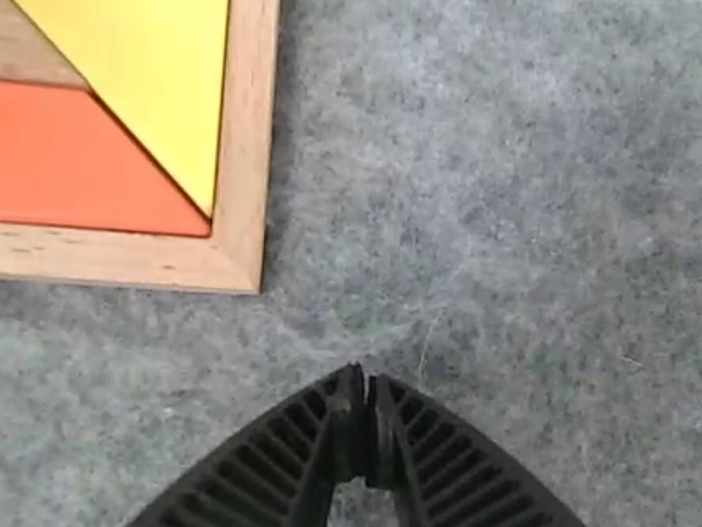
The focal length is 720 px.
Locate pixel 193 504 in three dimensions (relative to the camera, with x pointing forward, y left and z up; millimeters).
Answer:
(95, 20, -31)

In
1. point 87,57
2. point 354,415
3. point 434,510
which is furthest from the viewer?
point 87,57

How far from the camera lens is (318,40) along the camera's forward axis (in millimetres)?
150

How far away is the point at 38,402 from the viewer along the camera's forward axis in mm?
134

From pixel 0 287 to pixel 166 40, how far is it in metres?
0.06

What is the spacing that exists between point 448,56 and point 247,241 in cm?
5.8

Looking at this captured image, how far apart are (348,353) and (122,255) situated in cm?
4.6

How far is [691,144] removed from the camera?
0.16 metres

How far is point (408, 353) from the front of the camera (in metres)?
0.14

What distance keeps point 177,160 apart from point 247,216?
0.054 ft

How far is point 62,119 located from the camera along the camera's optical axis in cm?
13.6

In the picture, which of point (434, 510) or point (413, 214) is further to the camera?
point (413, 214)

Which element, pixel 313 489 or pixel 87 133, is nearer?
pixel 313 489

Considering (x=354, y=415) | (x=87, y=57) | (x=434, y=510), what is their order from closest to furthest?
(x=434, y=510), (x=354, y=415), (x=87, y=57)

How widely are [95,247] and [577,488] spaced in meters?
0.10

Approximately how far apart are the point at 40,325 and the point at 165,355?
23 mm

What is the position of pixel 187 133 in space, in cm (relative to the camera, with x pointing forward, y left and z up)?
(14.0, 3.1, 2.5)

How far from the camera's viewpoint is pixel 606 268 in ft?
0.49

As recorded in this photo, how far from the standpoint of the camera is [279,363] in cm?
14.0

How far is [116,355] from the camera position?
13.7 centimetres

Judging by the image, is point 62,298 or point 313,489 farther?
point 62,298

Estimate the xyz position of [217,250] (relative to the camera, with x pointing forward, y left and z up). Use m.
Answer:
(0.138, 0.025, 0.002)

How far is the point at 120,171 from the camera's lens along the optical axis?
0.447 ft
